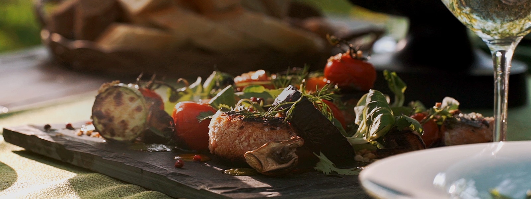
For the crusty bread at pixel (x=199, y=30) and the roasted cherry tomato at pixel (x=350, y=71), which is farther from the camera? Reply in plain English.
The crusty bread is further.

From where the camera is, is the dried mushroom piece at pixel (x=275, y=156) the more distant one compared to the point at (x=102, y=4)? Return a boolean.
False

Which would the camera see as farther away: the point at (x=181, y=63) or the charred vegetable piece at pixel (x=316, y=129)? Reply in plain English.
The point at (x=181, y=63) is the farther one.

